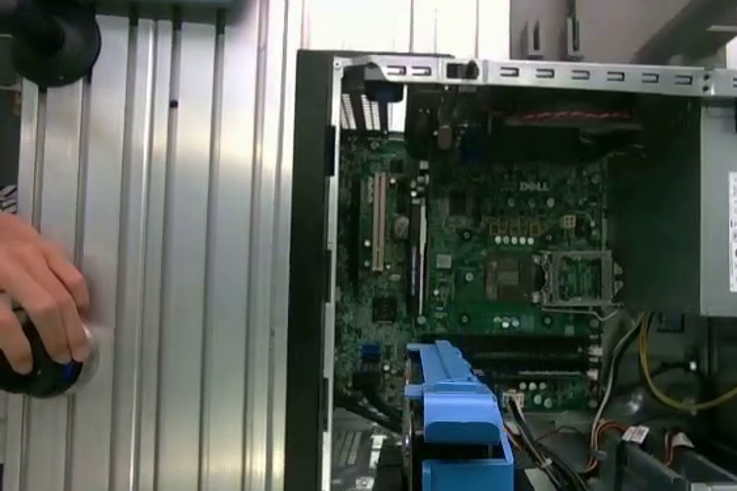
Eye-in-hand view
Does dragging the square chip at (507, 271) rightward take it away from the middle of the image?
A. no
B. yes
B.

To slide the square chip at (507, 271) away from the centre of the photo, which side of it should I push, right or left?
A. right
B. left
B.

